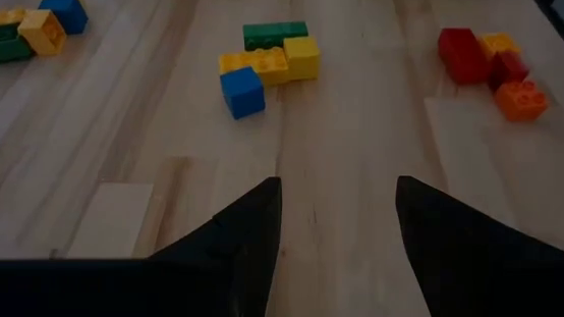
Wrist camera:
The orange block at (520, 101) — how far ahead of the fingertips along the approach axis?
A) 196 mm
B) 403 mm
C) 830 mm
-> A) 196 mm
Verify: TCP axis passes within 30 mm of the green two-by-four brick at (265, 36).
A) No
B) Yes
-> A) No
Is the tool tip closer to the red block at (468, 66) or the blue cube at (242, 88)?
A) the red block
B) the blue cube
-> B) the blue cube
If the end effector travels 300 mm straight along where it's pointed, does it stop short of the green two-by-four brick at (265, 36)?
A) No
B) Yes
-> A) No
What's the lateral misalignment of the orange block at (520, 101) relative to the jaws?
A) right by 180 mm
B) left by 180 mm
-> A) right by 180 mm
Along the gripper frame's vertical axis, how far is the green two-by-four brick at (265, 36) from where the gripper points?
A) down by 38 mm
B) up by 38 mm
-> B) up by 38 mm
